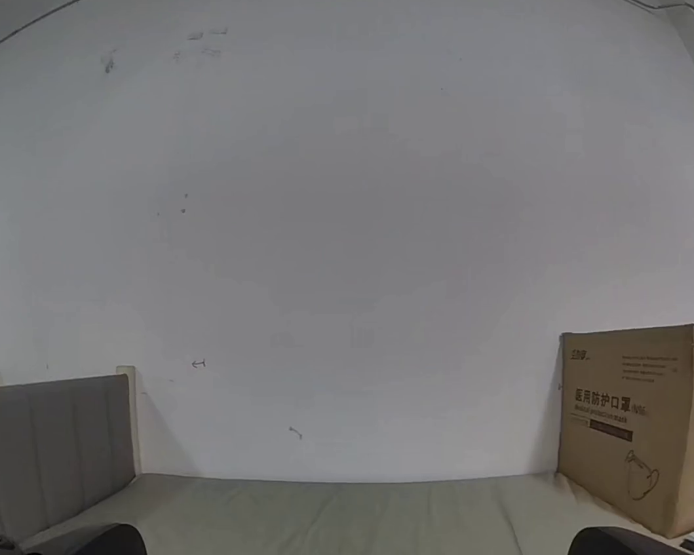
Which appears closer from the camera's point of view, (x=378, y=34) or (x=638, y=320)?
(x=638, y=320)

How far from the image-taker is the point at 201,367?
3.806 feet

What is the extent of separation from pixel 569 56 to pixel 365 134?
111.9 cm

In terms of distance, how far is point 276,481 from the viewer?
1.058 metres

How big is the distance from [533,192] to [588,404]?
775mm

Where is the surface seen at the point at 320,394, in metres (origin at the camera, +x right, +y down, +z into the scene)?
(-0.087, 0.371, 1.139)

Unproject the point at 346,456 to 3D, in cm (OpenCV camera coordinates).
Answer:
(-0.4, 57.0, 109.5)

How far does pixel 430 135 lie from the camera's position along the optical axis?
1311 mm

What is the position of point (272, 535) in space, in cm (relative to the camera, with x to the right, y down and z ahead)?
(-17.5, 57.1, 68.8)

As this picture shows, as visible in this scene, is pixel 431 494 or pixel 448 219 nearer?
pixel 431 494

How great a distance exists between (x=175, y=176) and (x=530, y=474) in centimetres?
167.7

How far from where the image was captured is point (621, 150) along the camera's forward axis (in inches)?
51.16

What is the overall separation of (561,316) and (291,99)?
4.187 feet

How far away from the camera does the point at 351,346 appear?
1.169 m

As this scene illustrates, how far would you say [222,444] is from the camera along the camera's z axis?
1107mm

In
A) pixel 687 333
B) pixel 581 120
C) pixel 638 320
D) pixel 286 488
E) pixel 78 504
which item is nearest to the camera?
pixel 687 333

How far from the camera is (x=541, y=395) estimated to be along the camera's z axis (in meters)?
1.124

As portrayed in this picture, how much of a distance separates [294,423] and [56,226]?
1295 mm

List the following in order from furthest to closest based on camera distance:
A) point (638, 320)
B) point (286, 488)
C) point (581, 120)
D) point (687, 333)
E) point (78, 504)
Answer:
point (581, 120) → point (638, 320) → point (286, 488) → point (78, 504) → point (687, 333)

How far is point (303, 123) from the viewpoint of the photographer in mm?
1331

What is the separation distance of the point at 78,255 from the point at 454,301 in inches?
56.50

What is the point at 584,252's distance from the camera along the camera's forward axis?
1.215 m

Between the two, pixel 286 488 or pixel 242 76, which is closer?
pixel 286 488
